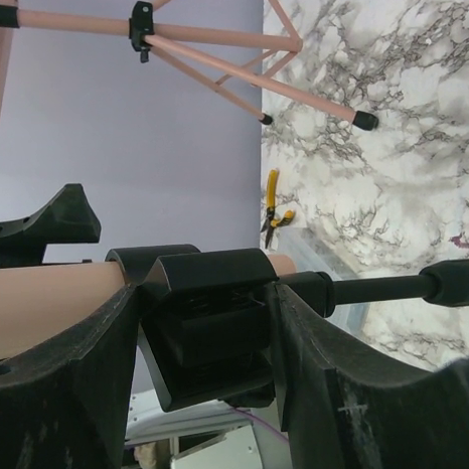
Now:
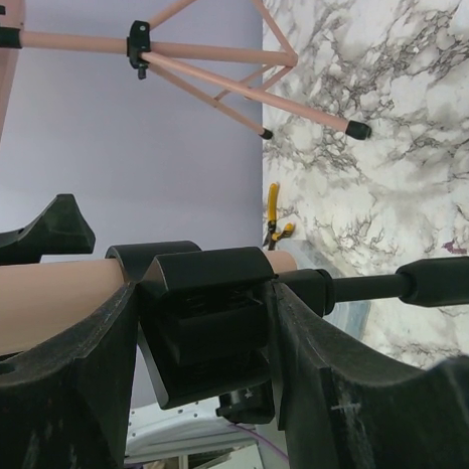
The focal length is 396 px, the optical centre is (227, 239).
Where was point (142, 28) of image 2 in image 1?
[145, 9]
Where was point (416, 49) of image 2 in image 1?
[428, 41]
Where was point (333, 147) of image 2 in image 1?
[337, 136]
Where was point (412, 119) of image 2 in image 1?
[422, 112]
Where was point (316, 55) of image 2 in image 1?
[321, 41]
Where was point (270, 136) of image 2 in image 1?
[270, 121]
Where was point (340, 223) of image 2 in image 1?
[343, 213]
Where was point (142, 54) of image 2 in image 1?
[145, 37]
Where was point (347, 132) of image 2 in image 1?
[354, 122]
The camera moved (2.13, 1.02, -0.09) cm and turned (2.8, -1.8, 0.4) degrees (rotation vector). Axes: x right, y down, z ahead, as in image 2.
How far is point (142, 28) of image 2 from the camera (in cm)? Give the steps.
Same point in image 1: (145, 9)
Lens distortion: small
Without the rotation = (145, 9) rotated by (-2.8, 1.8, -0.4) degrees = (158, 36)
Parallax in x = 158 - 142 = 16 px
Pixels from centre = 158 - 227 = -69 px
Depth = (focal length * move right - pixels from centre * move ahead) / parallax = (396 * 2.13 - (-69) * (-0.09)) / 16 = (843.48 - 6.21) / 16 = 837.27 / 16 = 52.3 cm
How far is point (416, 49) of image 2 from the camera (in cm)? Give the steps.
Same point in image 1: (428, 41)
Lens distortion: small
Without the rotation = (428, 41) rotated by (-2.8, 1.8, -0.4) degrees = (438, 60)
Parallax in x = 438 - 416 = 22 px
Pixels from centre = 438 - 227 = 211 px
Depth = (focal length * move right - pixels from centre * move ahead) / parallax = (396 * 2.13 - 211 * (-0.09)) / 22 = (843.48 - (-18.99)) / 22 = 862.47 / 22 = 39.2 cm
